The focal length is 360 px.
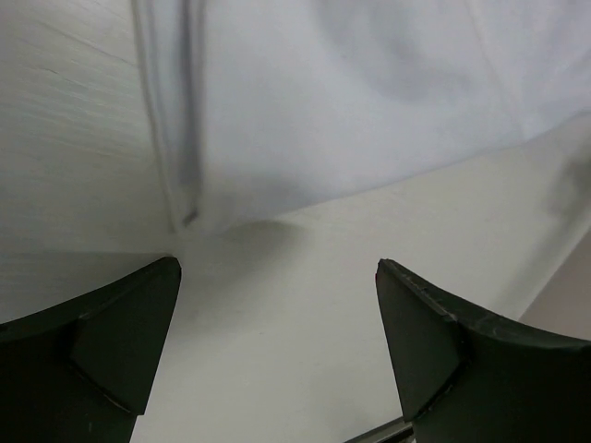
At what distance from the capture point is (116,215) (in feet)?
0.415

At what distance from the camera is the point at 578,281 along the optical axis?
0.632 m

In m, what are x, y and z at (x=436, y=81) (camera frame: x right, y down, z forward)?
(0.072, -0.069, 0.174)

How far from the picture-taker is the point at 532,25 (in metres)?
0.202

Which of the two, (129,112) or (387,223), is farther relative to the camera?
(387,223)

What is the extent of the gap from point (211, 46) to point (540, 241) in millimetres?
485

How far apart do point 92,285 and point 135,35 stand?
89 millimetres

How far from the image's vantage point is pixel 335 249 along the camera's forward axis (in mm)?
212

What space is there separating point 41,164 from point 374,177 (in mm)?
142

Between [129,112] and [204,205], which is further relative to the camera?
[204,205]

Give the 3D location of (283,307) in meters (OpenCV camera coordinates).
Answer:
(-0.003, 0.048, 0.212)

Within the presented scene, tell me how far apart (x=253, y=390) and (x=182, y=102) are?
0.197 meters

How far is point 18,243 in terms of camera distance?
0.371ft

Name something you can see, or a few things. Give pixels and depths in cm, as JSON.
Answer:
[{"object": "clothing", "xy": [351, 102], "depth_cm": 15.6}]

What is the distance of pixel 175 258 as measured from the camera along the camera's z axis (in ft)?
0.490

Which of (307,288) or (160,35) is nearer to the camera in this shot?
(160,35)

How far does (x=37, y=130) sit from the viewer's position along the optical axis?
3.96 inches

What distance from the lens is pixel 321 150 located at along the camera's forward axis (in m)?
0.160
